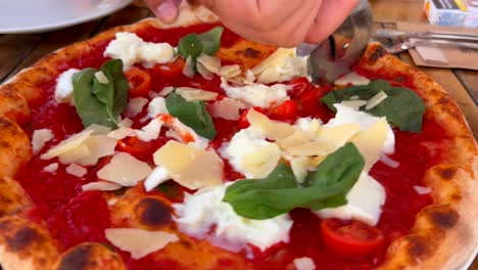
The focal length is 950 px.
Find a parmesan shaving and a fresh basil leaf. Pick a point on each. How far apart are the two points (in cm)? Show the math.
Parmesan shaving: at (139, 240), depth ≈ 53.4 cm
Fresh basil leaf: at (293, 193), depth ≈ 52.5 cm
Offset across the image ≈ 9.0 cm
Depth offset = 53.4 - 52.5 = 0.9 cm
Distance = √(offset across the image² + depth offset²) = √(9.0² + 0.9²) = 9.0 cm
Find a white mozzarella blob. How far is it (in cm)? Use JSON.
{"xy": [228, 222], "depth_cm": 54.1}
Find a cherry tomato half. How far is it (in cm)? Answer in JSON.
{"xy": [350, 237], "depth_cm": 53.2}
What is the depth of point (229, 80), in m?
0.698
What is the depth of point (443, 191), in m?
0.589
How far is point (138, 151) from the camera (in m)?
0.609
